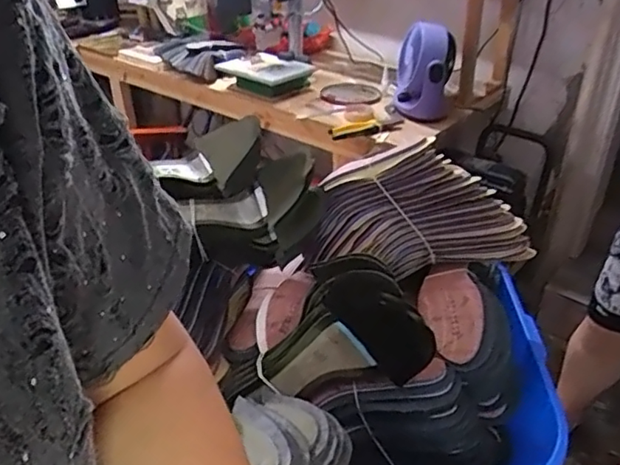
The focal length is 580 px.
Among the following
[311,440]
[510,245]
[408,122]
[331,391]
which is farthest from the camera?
[408,122]

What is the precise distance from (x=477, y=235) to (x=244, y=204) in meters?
0.32

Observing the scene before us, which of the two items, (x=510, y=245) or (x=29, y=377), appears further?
(x=510, y=245)

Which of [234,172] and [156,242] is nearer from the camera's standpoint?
[156,242]

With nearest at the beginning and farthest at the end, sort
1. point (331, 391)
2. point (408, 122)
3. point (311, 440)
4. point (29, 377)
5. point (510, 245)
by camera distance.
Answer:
point (29, 377) < point (311, 440) < point (331, 391) < point (510, 245) < point (408, 122)

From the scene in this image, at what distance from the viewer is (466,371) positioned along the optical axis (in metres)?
0.69

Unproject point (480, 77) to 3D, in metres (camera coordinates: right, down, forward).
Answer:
(0.555, -0.505, 1.897)

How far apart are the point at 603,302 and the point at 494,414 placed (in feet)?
2.08

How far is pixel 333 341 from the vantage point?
67.0 centimetres

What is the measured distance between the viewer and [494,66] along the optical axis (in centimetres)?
184.4

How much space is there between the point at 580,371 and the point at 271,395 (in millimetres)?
976

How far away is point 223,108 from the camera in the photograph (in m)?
1.86

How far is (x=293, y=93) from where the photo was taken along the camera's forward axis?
5.771 ft

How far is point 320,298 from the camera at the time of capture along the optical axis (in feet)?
2.23

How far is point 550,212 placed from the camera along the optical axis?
200.3 cm

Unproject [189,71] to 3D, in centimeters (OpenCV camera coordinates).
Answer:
(-40.5, -54.1, 195.9)

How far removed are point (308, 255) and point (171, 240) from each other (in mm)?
544

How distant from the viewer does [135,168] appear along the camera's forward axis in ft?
0.91

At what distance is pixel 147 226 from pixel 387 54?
180.7 cm

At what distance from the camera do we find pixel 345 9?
236.1cm

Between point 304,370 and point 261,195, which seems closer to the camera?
point 304,370

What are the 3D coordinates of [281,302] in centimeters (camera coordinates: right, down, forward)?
(-3.8, 9.4, 78.0)

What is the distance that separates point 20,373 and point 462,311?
631mm
